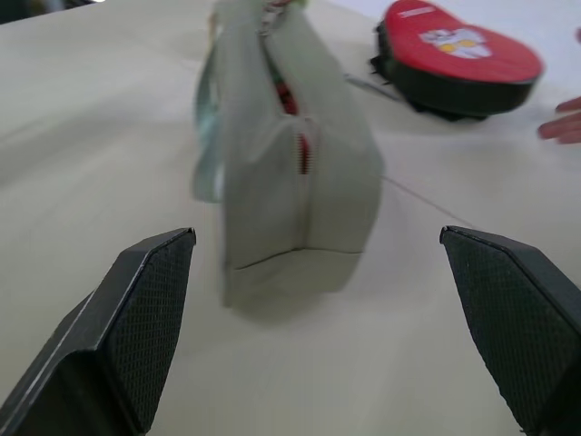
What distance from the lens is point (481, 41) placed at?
0.465 meters

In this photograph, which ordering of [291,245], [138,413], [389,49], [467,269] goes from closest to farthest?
[138,413] → [467,269] → [291,245] → [389,49]

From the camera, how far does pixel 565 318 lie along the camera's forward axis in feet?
0.195

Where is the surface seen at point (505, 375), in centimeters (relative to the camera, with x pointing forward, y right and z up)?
(7.3, 4.5, -3.2)

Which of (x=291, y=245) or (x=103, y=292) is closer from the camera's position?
(x=103, y=292)

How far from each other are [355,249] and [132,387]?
0.160m

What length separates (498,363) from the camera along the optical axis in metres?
0.076

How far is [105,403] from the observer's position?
6.0cm

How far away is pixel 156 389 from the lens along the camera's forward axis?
7.1 cm

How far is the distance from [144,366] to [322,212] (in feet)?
0.447

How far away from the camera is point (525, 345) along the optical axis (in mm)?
67

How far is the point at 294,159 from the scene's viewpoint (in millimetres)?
180

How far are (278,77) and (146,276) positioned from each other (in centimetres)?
17.6

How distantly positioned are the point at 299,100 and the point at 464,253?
0.441ft

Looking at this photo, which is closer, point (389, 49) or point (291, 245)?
point (291, 245)

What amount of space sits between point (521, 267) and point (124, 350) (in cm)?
7.6

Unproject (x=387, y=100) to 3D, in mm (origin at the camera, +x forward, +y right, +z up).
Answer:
(478, 135, 157)

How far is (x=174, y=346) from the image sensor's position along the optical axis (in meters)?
0.083

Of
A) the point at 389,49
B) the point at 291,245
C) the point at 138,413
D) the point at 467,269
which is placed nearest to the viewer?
the point at 138,413

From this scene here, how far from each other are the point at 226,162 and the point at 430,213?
22.3 cm

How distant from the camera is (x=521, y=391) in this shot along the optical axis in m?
0.068

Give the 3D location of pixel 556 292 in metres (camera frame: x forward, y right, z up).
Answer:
(0.063, 0.048, -0.013)
